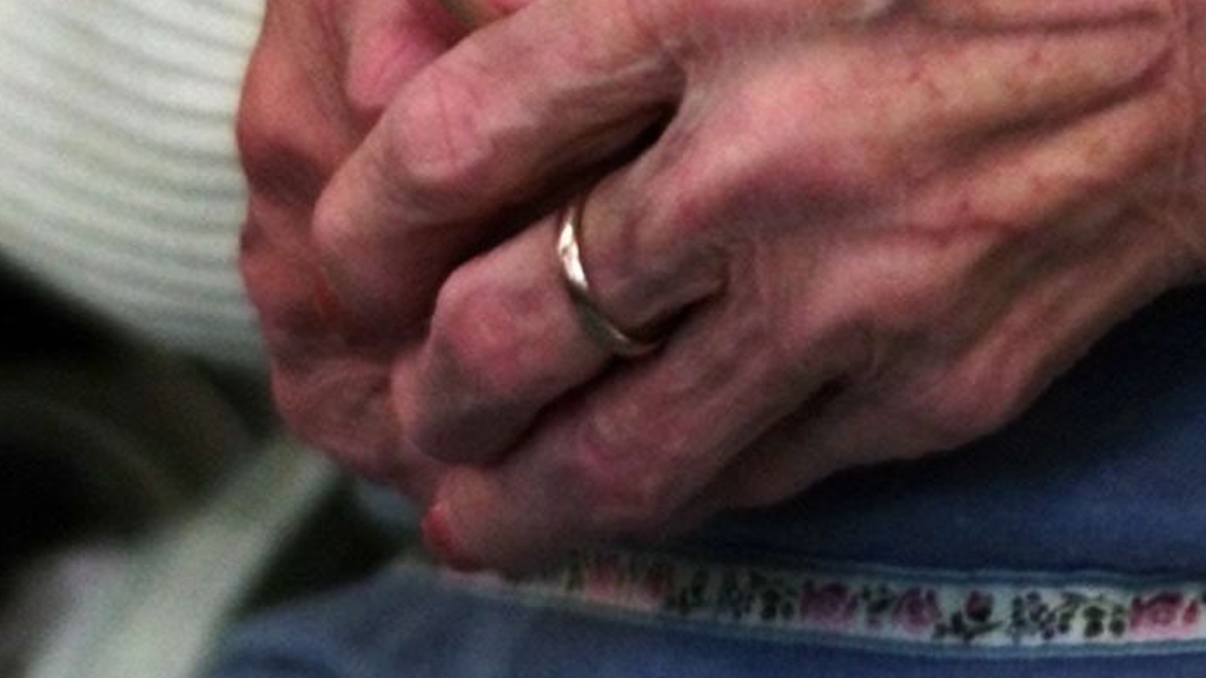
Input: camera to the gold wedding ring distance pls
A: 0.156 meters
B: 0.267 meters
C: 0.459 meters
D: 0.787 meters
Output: C: 0.459 meters
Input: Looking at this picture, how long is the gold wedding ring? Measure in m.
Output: 0.020 meters
